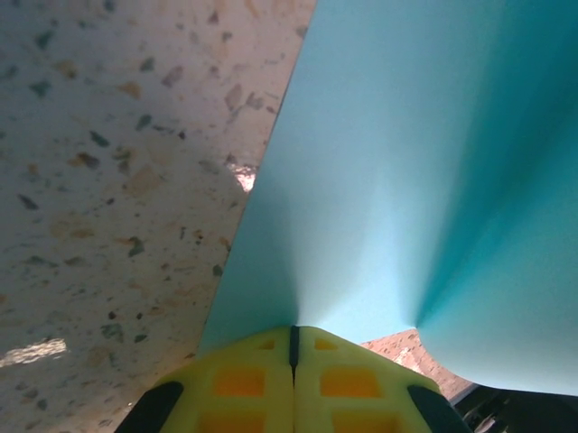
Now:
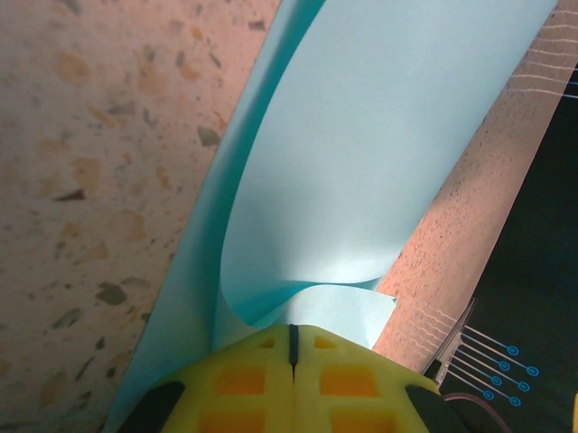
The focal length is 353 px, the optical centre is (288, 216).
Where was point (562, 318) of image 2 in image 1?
out of view
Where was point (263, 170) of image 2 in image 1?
moved
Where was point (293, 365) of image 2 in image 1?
on the gripper
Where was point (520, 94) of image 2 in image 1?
out of view
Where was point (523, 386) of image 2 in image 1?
out of view
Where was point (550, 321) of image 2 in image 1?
out of view
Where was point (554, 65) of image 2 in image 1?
out of view
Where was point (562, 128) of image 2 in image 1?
out of view
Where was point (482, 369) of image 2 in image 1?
out of view
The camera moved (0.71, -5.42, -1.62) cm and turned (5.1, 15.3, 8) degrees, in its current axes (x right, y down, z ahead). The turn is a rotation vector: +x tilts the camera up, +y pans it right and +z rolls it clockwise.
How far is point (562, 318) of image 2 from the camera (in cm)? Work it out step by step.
In image 1: out of view, so can't triangulate
Depth: about 56.3 cm
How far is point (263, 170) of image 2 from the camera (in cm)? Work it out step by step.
In image 1: it moved, so can't triangulate
Depth: about 6.4 cm
